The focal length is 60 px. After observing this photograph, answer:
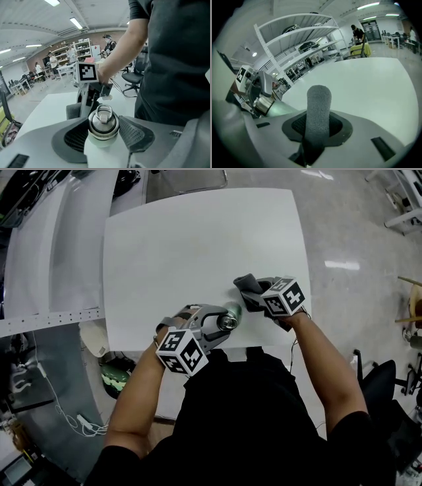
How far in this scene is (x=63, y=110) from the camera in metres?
0.281

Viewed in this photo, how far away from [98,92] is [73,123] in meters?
0.151

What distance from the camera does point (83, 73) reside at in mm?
167

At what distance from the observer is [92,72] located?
183 millimetres

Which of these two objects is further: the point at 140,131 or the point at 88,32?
the point at 88,32

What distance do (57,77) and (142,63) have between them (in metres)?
4.386

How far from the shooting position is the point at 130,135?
7.5cm

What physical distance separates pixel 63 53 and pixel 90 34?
2.182 m

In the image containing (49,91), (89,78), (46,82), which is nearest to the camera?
(89,78)

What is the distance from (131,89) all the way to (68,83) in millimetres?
2510

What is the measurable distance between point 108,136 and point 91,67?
0.592ft

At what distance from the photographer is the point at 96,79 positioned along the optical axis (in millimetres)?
186

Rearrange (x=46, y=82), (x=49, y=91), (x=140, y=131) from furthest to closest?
(x=46, y=82) → (x=49, y=91) → (x=140, y=131)

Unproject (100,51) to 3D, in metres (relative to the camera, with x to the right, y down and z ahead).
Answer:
(-0.240, -2.087, 3.774)

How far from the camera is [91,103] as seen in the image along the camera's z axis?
0.611ft

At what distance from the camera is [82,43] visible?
3.436 meters

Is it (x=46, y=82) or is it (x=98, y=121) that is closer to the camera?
(x=98, y=121)

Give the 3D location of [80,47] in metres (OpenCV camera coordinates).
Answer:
(-1.540, -2.308, 3.455)

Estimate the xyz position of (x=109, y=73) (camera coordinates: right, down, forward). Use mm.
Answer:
(15, -39, 239)

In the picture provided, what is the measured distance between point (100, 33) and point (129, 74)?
373.0cm

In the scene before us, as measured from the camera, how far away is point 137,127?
65 millimetres

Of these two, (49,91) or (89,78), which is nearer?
(89,78)

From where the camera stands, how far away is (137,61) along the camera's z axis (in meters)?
1.427
